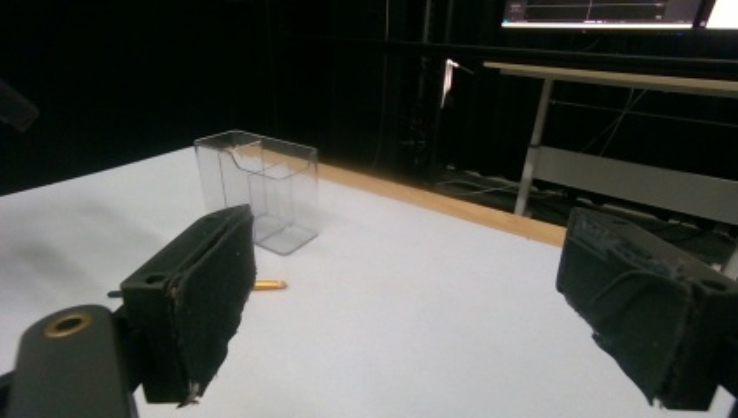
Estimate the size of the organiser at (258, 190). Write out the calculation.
Actual size ≈ 12.6 cm
Edge pixels: (256, 134), (259, 243)
Size in the image = √((259 − 256)² + (243 − 134)²) = 109 px
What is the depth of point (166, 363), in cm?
6.7
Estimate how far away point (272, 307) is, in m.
0.323
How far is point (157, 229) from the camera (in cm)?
43.4
